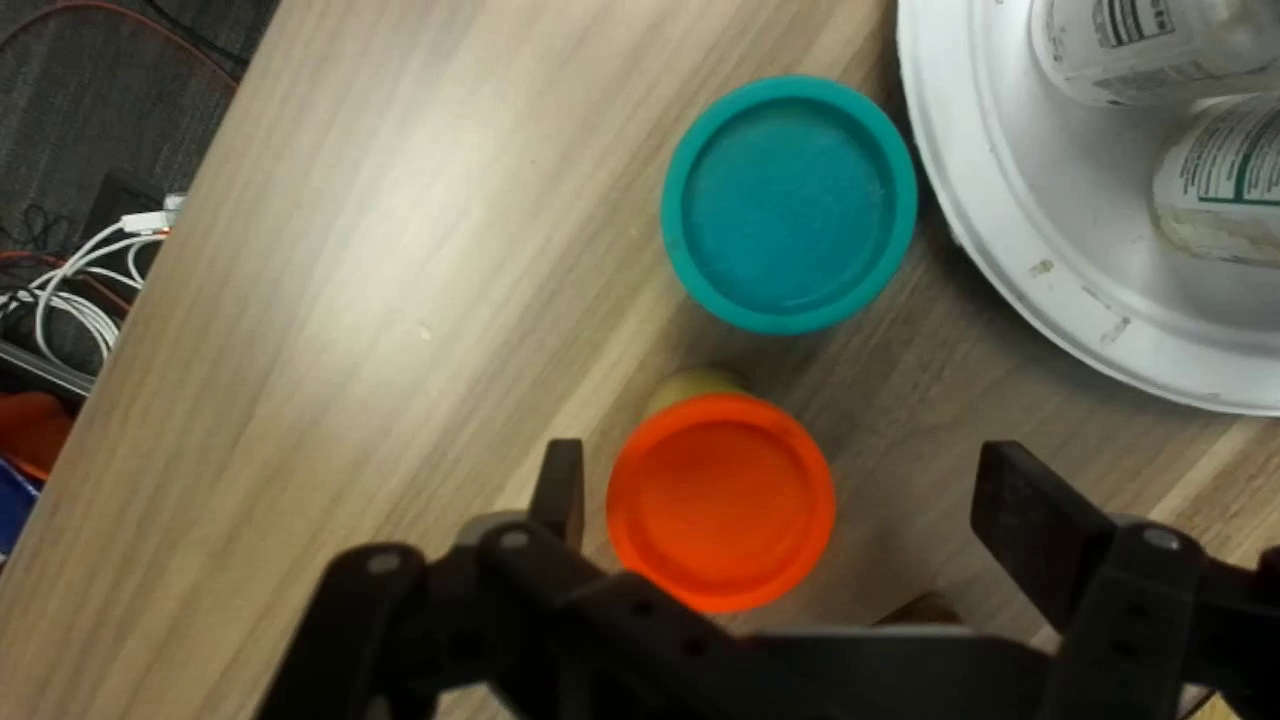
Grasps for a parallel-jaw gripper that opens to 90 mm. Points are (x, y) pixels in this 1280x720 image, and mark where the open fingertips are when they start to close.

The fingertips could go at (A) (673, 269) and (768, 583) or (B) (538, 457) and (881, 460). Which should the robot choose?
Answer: B

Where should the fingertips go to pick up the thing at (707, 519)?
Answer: [[571, 480], [847, 426]]

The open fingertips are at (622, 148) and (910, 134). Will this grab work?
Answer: Yes

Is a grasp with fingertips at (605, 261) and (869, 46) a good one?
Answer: Yes

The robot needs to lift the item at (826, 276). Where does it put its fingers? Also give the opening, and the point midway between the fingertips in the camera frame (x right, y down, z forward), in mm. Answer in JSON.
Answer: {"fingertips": [[764, 50], [773, 338]], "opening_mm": 67, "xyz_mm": [30, -39, 174]}

